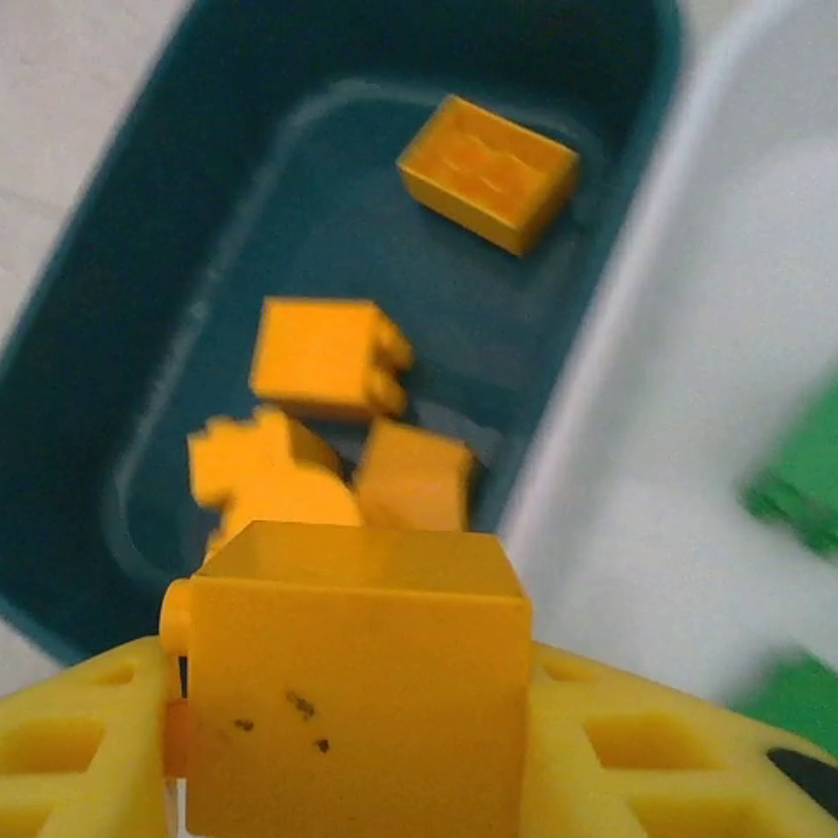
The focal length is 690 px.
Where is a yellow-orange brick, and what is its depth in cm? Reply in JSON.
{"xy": [355, 683], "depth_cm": 6.9}
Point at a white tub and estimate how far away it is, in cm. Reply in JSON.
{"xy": [756, 350], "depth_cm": 20.2}
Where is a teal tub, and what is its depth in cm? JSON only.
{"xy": [60, 402], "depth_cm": 23.8}
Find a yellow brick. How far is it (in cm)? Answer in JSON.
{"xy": [355, 648], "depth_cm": 6.8}
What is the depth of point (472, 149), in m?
0.228
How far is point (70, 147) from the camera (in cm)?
33.2
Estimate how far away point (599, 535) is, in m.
0.201
